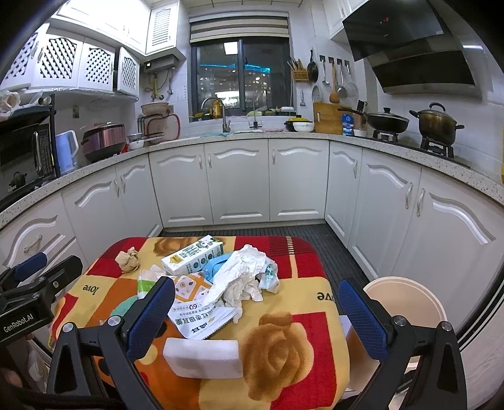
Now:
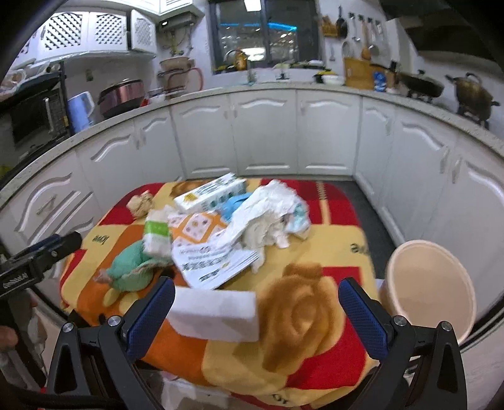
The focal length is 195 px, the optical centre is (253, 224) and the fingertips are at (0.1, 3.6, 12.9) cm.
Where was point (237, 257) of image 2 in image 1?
[220, 313]
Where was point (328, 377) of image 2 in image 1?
[305, 400]
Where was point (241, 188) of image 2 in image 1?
[219, 249]
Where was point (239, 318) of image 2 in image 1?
[225, 361]
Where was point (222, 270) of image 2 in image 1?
[208, 323]
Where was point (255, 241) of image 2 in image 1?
[234, 298]
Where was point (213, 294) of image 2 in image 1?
[203, 343]
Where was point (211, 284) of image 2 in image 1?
[200, 335]
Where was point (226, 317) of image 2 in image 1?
[215, 360]
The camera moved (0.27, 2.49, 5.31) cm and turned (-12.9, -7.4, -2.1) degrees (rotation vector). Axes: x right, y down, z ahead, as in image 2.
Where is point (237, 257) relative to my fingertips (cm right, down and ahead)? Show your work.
In image 1: (220, 313)
Lens distortion: small
Corrected for the turn = (220, 313) rotated by (12.9, 7.4, 2.1) degrees = (245, 263)
Parallax in x = 245 - 237 = 8 px, too small to triangulate
Depth ≈ 21.4 cm
Right of the camera = (x - centre x) · depth / focal length = (237 - 253) · 21.4 / 195 = -1.8 cm
Down from the camera = (y - centre y) · depth / focal length = (257 - 224) · 21.4 / 195 = 3.6 cm
From the fingertips = (right, down, depth) - fingertips = (-1.8, 3.6, 21.4) - (0.1, 3.6, 12.9) = (-1.9, 0.0, 8.5) cm
Between the fingers? no
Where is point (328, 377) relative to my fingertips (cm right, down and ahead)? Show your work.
In image 1: (305, 400)
Lens distortion: too large to triangulate
Depth ≈ 14.0 cm
Right of the camera ≈ 7.5 cm
Down from the camera ≈ 15.3 cm
From the fingertips = (right, down, depth) - fingertips = (7.5, 15.3, 14.0) - (0.1, 3.6, 12.9) = (7.4, 11.7, 1.1) cm
Between the fingers? no
